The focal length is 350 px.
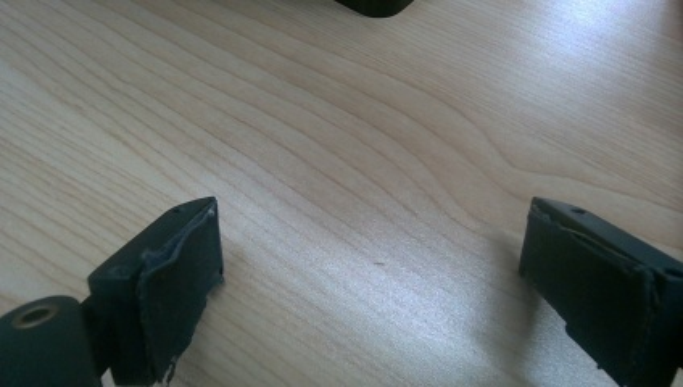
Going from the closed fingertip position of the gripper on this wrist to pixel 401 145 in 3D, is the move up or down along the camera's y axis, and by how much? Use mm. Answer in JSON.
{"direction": "up", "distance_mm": 25}

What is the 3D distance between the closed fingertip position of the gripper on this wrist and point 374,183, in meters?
0.013

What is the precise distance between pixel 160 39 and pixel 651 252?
6.88 inches

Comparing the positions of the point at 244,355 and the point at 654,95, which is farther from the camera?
the point at 654,95

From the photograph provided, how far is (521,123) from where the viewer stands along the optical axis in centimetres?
12.7

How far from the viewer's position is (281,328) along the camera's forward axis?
9.6cm

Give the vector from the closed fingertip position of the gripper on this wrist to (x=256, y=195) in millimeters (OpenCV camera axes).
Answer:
(-36, -8, 2)

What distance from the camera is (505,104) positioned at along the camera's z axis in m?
0.131

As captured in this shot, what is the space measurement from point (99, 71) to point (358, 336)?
5.57 inches

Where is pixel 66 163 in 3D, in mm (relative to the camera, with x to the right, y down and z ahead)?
(-94, -11, 120)

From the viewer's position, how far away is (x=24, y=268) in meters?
0.103

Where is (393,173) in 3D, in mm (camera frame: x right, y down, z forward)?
(18, -7, 118)

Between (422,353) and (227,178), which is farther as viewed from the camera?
(227,178)

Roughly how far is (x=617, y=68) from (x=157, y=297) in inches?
7.05

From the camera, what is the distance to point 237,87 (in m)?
0.135

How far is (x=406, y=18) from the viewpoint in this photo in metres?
0.154

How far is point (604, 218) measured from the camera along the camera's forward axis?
110 mm

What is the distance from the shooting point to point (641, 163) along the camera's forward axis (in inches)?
4.72

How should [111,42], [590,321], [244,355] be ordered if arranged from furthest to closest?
[111,42], [244,355], [590,321]

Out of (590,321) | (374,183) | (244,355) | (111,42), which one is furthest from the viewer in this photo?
(111,42)

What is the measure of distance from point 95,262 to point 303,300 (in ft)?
0.209

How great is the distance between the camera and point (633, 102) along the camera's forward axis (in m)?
0.132

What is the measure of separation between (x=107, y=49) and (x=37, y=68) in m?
0.027

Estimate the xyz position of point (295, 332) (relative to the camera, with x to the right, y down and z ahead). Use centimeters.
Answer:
(-1.2, 3.8, 9.5)

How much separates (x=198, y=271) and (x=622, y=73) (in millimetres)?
171

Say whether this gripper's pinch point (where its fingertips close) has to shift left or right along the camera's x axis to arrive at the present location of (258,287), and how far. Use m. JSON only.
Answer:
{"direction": "left", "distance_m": 0.033}

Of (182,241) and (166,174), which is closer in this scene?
(182,241)
